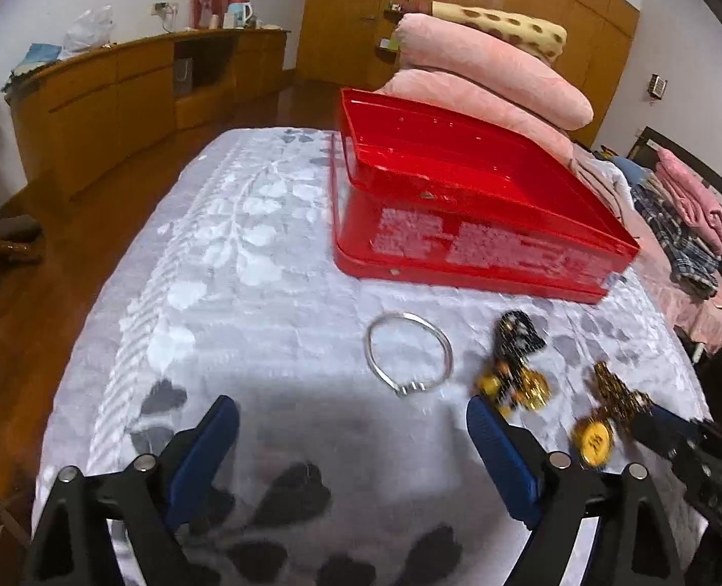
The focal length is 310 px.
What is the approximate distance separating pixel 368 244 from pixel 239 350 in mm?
85

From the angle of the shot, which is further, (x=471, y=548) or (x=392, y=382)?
(x=392, y=382)

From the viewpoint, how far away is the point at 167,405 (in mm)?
106

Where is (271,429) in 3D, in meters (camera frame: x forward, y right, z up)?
(0.112, -0.036, -0.054)

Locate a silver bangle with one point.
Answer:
(409, 356)

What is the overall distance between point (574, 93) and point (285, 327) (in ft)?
3.526

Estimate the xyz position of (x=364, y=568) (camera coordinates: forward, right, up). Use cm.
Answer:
(7.9, 0.2, -9.9)

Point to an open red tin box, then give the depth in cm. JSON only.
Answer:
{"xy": [454, 209], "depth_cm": 15.0}

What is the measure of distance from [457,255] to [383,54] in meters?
3.691

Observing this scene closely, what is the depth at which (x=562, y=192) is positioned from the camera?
28.4 cm

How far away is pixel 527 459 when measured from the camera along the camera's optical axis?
0.223 ft

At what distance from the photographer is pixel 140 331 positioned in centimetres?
12.5

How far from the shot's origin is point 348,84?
310.1cm

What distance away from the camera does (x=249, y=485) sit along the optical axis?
94 millimetres

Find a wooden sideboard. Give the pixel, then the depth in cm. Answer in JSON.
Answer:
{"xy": [125, 102], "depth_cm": 90.5}

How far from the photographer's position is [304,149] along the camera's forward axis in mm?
300

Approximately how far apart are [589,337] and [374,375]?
180 millimetres

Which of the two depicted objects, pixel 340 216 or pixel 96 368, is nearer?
pixel 96 368

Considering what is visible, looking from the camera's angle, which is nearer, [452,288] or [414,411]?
[414,411]

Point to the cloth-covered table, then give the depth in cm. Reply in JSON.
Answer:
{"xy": [251, 269], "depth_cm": 16.8}

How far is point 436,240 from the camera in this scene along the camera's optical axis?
165mm
